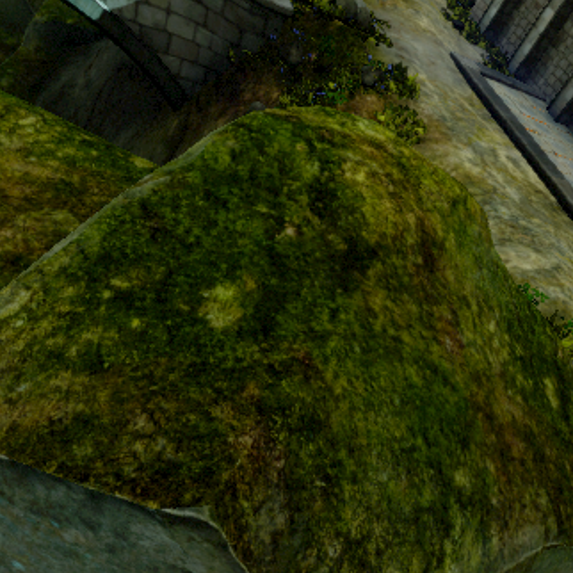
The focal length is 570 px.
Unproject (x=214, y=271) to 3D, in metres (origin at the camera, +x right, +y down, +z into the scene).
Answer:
(-0.34, -0.05, 3.05)

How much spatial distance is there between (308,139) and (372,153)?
450 mm

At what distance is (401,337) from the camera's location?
3044 millimetres

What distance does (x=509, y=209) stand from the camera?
12.5 metres

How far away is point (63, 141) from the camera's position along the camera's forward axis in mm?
5392

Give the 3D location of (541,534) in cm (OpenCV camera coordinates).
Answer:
(165, 161, 328)

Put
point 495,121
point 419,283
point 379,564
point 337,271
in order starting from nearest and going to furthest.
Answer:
point 379,564
point 337,271
point 419,283
point 495,121

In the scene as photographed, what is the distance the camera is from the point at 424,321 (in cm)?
324

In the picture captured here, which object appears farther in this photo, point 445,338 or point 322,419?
point 445,338

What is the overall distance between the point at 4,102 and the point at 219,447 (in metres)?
4.33

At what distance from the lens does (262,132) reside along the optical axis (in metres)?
3.66

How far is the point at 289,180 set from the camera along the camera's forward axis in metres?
3.46

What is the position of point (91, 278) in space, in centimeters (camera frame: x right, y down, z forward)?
(-90, 0, 302)

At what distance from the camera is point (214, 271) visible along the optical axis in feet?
10.0

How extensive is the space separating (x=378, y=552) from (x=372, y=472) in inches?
15.3

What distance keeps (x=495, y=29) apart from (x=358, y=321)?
2418 cm

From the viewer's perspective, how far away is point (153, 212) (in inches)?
130

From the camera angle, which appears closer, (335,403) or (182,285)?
(335,403)

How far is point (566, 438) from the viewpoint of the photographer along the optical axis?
407cm

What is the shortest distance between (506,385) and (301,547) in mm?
1986

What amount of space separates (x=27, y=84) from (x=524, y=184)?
15.7 meters

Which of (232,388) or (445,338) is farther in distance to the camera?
(445,338)

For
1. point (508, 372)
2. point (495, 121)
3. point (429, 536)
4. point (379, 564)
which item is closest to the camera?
point (379, 564)
